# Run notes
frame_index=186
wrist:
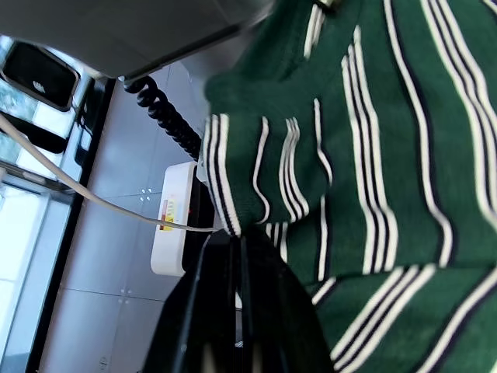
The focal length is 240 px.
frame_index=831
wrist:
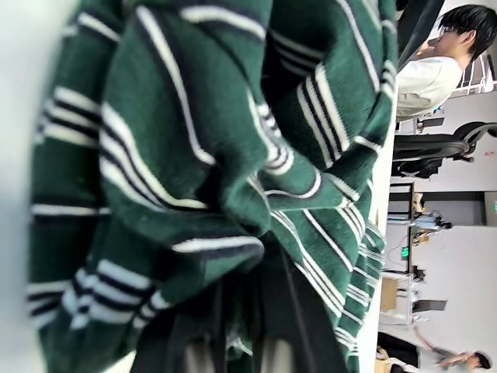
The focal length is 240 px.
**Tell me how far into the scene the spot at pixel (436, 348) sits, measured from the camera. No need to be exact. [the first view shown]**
11 centimetres

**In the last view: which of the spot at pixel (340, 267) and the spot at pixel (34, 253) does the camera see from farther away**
The spot at pixel (340, 267)

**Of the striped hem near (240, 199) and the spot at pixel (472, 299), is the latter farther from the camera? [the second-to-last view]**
Yes

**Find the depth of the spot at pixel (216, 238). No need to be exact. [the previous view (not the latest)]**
8 centimetres

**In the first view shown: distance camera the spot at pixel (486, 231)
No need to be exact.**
12 centimetres

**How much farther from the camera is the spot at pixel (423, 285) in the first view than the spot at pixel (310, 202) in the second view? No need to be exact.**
4 centimetres

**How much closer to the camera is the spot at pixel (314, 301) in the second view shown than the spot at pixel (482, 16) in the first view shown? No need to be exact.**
8 centimetres

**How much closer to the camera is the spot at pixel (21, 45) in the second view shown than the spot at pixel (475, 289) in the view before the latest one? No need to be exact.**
5 centimetres

